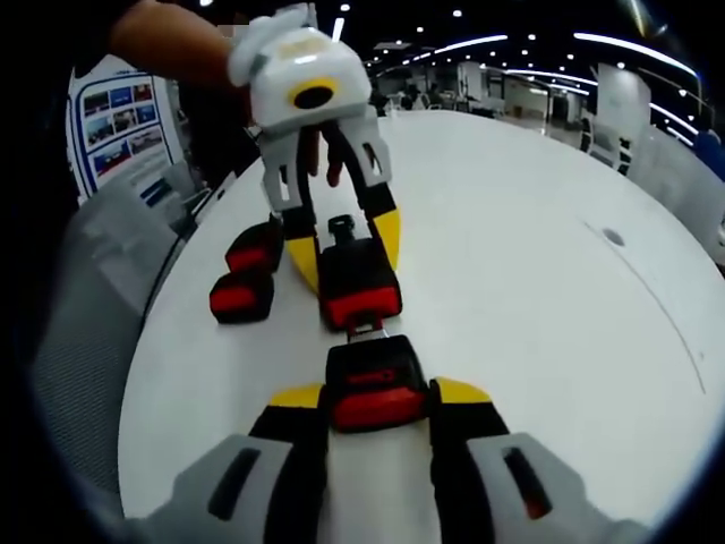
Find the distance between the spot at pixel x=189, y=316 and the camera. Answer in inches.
7.3 in
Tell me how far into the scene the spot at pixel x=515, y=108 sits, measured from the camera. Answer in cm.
378.2 cm
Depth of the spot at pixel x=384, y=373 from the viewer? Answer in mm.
107 mm
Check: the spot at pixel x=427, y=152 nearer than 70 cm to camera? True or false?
True
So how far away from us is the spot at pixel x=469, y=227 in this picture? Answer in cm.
22.9 cm
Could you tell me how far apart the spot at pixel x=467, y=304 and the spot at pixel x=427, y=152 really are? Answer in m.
0.413 m
